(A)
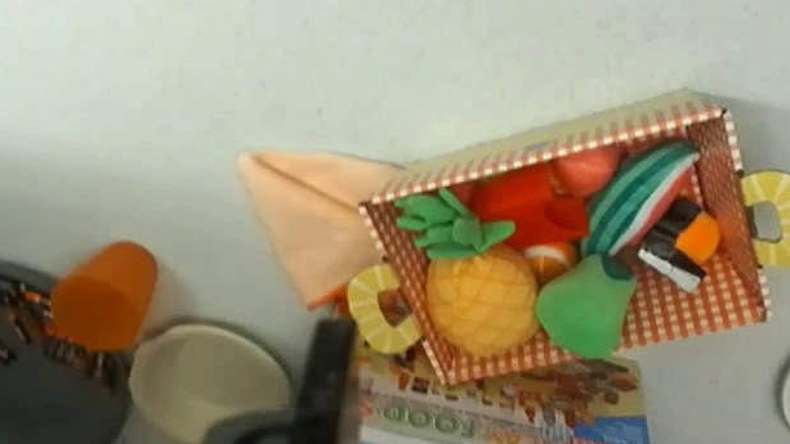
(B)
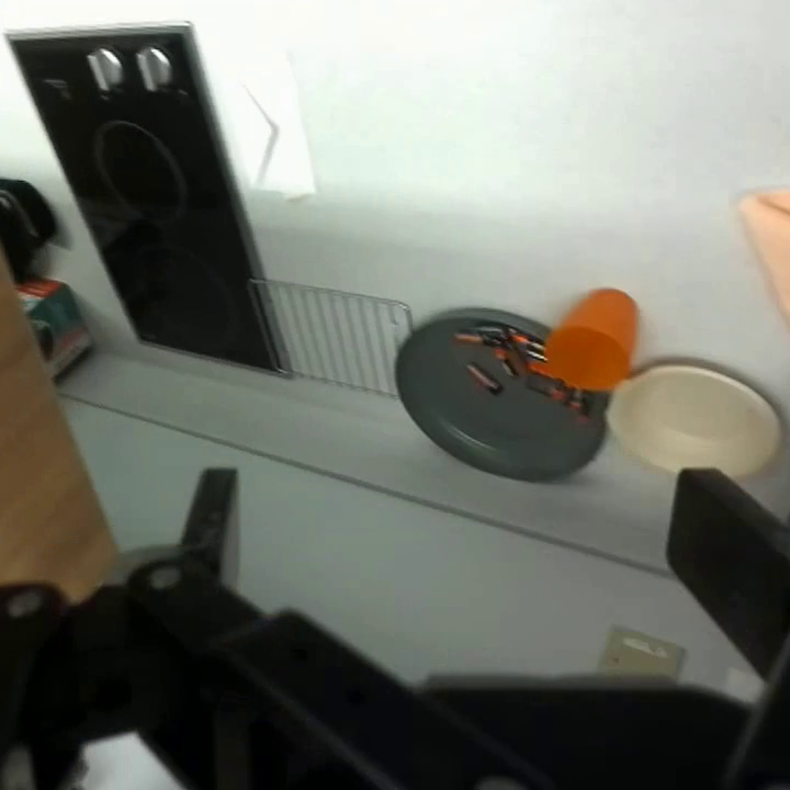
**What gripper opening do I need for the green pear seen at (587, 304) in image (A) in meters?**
0.067 m

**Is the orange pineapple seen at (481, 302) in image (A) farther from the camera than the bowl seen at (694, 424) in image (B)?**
nope

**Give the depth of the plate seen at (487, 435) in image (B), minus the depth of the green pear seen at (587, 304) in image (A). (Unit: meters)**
0.285 m

